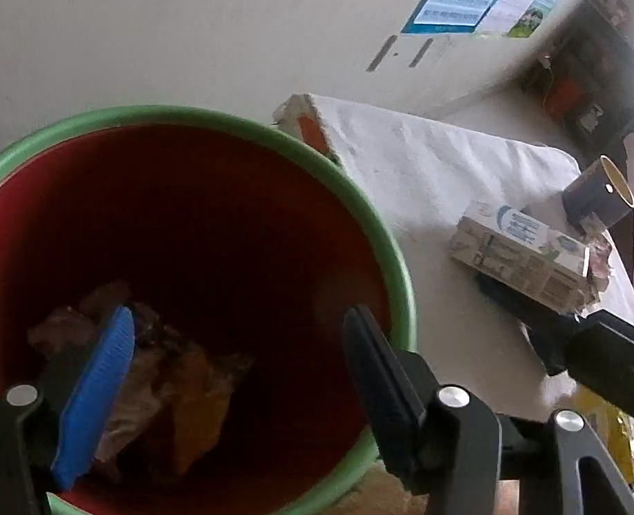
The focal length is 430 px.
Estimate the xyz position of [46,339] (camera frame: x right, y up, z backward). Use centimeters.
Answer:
(-20.4, -7.0, -27.5)

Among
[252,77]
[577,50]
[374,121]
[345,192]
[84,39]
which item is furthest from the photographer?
[577,50]

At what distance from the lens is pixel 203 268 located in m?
0.330

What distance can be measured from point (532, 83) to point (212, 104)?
2.339 metres

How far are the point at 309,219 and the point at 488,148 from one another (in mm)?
303

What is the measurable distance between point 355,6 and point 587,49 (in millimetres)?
2319

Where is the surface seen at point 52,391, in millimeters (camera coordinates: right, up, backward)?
(-52, -29, -72)

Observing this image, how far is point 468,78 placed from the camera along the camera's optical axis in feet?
4.139

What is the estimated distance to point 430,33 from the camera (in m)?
0.758

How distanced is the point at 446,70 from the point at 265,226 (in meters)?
0.965

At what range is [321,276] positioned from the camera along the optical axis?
27.7 centimetres

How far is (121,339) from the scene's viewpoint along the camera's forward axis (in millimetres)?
98

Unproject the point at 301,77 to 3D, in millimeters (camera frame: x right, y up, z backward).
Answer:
(-16, 263, -586)

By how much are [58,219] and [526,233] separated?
0.331 meters

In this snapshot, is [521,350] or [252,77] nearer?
[521,350]

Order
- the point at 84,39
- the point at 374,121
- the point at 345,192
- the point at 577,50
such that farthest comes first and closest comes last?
the point at 577,50, the point at 374,121, the point at 84,39, the point at 345,192

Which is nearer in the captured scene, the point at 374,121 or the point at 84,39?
the point at 84,39

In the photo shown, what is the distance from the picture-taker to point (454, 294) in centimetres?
30.9

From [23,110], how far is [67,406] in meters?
0.341

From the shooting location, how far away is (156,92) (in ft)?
1.322

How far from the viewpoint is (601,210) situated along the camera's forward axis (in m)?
0.463

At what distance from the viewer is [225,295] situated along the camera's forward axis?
0.338 m
